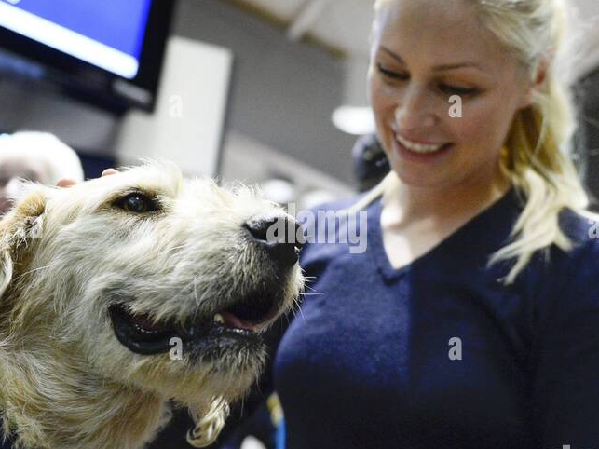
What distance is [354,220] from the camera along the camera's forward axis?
943mm

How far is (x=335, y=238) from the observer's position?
3.08ft

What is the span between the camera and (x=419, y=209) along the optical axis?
0.90 metres

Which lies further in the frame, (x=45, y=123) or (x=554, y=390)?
(x=45, y=123)

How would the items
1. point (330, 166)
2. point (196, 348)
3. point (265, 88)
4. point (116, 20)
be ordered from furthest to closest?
point (265, 88) → point (330, 166) → point (116, 20) → point (196, 348)

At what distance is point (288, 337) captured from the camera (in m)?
0.85

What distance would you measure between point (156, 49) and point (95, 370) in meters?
1.13

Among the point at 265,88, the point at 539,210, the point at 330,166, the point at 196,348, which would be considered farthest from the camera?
the point at 265,88

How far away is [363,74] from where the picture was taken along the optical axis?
3.69 feet

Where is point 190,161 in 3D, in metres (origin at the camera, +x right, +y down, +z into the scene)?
(-0.32, -0.18, 2.18)

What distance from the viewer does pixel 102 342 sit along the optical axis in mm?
718

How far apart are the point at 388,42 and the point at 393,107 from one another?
7 cm

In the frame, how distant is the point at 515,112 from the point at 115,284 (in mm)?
507

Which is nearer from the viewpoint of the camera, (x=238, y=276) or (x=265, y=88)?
(x=238, y=276)

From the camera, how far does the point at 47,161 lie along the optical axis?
3.46 ft

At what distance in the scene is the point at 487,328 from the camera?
743 millimetres

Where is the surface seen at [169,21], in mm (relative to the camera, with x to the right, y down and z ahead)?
(-311, -482, 1785)

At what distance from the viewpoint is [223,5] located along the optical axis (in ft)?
8.65

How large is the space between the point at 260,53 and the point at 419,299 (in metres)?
1.60

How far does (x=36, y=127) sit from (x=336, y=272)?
3.40 ft

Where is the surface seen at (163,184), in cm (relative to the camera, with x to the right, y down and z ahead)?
(-15, -4, 84)

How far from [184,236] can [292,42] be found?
1424mm

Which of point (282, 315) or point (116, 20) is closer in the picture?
point (282, 315)
